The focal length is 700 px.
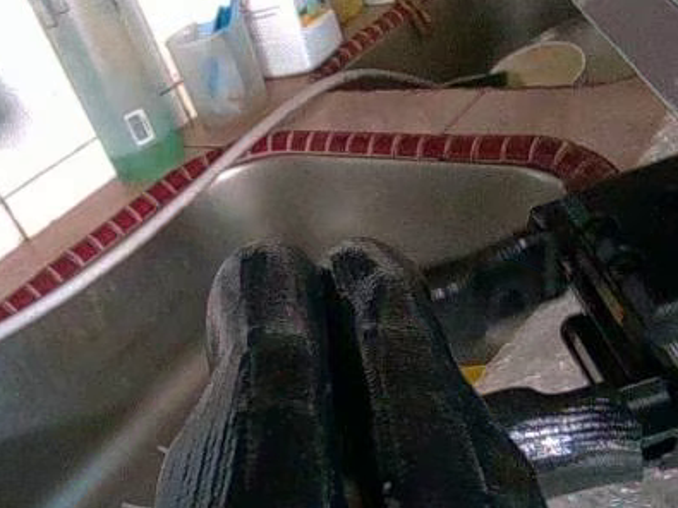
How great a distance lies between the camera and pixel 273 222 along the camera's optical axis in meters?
0.561

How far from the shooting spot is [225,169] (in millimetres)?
545

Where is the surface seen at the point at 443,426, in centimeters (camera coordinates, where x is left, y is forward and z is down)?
(-1.0, 6.6, 1.6)

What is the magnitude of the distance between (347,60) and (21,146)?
0.314 m

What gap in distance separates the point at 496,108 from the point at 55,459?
38.8 centimetres

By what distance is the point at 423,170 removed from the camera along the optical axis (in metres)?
0.473

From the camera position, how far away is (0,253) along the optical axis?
509 millimetres

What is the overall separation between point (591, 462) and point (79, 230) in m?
0.465

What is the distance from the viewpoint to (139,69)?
525mm

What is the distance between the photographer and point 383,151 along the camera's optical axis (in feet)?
1.603

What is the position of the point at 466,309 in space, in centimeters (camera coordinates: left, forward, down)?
(-3.1, 17.2, 1.4)

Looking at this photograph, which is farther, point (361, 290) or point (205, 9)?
point (205, 9)

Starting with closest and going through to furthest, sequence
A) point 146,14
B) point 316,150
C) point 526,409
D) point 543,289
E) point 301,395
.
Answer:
point 301,395
point 526,409
point 543,289
point 316,150
point 146,14

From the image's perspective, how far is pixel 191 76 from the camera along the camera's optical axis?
0.573 meters

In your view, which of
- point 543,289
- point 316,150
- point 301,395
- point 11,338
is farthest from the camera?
point 316,150

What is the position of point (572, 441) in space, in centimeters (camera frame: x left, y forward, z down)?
(-4.3, 13.0, 3.5)

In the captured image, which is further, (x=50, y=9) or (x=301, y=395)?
(x=50, y=9)

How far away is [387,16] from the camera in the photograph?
0.731 m

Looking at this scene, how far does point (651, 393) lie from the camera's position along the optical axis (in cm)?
13.9

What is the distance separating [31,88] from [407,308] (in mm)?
516

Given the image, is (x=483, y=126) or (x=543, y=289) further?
(x=483, y=126)

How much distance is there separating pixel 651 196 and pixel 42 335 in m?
0.396
